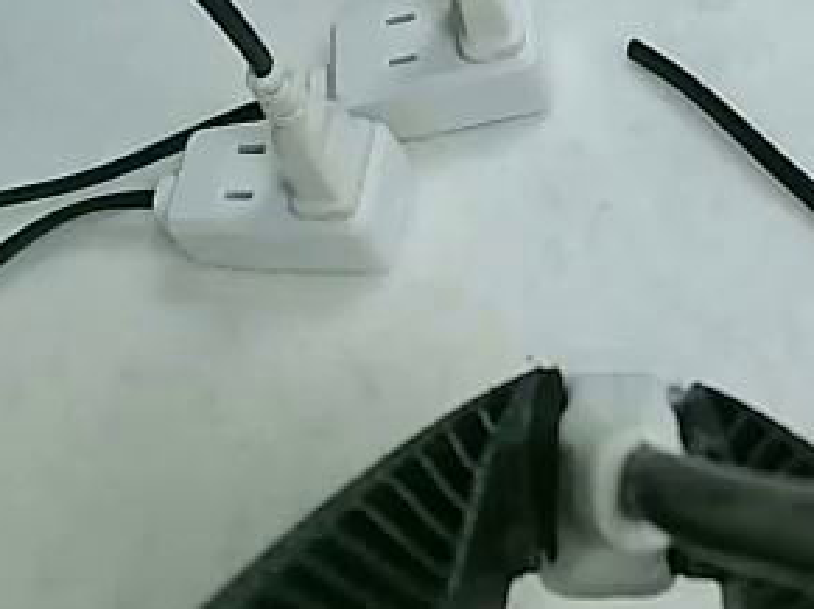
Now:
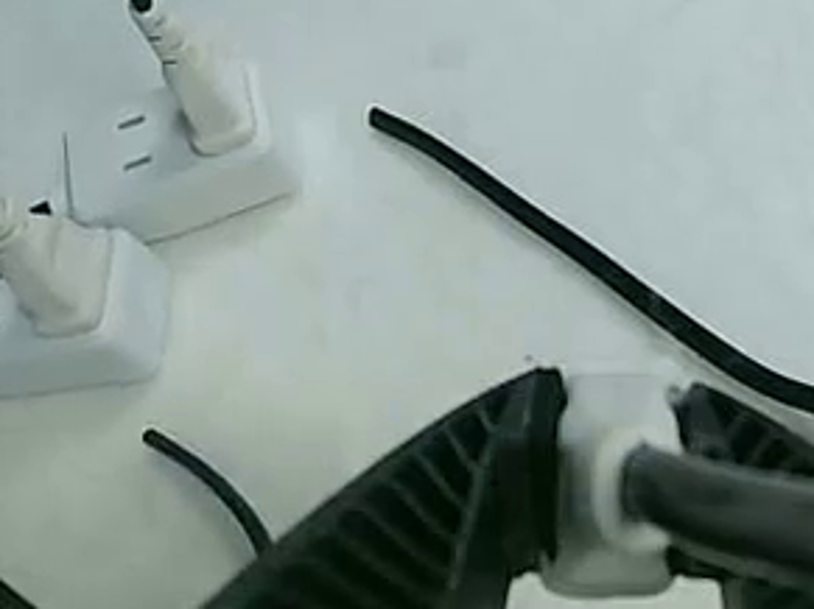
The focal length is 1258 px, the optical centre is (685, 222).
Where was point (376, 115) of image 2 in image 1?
[635, 47]
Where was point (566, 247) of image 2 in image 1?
out of view
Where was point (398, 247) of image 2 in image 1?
[643, 180]
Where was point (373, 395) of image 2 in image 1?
[605, 323]
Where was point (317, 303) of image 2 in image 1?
[557, 224]
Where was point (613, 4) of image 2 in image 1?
out of view
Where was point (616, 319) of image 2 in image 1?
out of view
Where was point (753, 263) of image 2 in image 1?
out of view
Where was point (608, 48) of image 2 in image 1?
out of view
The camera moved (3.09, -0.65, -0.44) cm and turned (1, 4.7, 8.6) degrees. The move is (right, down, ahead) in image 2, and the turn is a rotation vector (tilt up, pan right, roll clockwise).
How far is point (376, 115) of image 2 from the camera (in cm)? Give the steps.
In image 1: (635, 47)
Lens distortion: small
Corrected for the turn = (635, 47) rotated by (-1, -4.7, -8.6) degrees = (507, 85)
Disparity in x = 507 − 376 = 131 px
Pixels from centre = 507 − 685 = -178 px
Depth = (focal length × move right − pixels from centre × move ahead) ÷ disparity = (1258 × 3.09 − (-178) × (-0.44)) ÷ 131 = (3887.22 − 78.32) ÷ 131 = 3808.9 ÷ 131 = 29.1 cm
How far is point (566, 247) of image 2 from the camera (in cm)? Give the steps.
In image 1: out of view, so can't triangulate
Depth ≈ 27.1 cm
